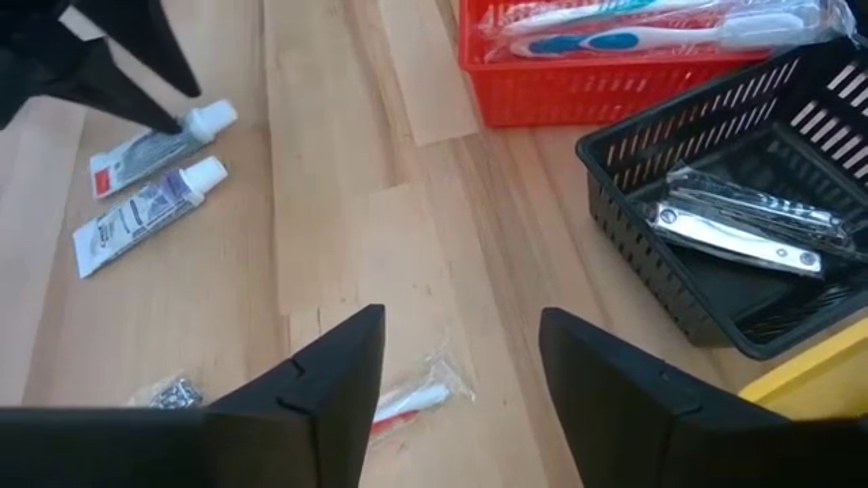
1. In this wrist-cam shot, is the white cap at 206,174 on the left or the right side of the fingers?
left
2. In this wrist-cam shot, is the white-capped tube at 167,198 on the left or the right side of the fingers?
left
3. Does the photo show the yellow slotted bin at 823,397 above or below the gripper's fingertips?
below
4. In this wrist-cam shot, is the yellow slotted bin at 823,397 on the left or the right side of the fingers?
right
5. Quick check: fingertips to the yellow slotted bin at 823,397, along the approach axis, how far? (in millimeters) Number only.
56
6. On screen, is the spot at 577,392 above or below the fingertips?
below
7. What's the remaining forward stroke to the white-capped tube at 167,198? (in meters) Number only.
0.154
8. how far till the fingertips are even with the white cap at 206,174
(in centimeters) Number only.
16.5
